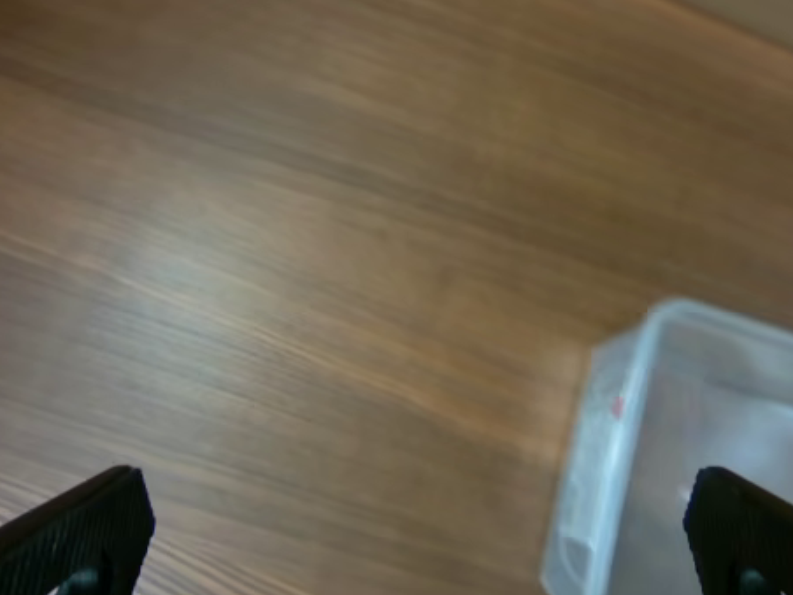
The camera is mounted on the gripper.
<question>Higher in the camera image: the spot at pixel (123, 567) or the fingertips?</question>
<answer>The fingertips are higher in the camera image.</answer>
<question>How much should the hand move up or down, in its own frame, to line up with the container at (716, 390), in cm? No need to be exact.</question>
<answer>For the arm to point straight at the container at (716, 390), its up/down shift in the gripper's frame is 16 centimeters down.</answer>
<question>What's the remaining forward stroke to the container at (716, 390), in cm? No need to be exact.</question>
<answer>To be level with the container at (716, 390), the gripper must still advance 25 centimeters.</answer>
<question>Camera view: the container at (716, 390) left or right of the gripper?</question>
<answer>Relative to the end effector, the container at (716, 390) falls on the right.</answer>
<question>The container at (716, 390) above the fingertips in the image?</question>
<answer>Yes.</answer>
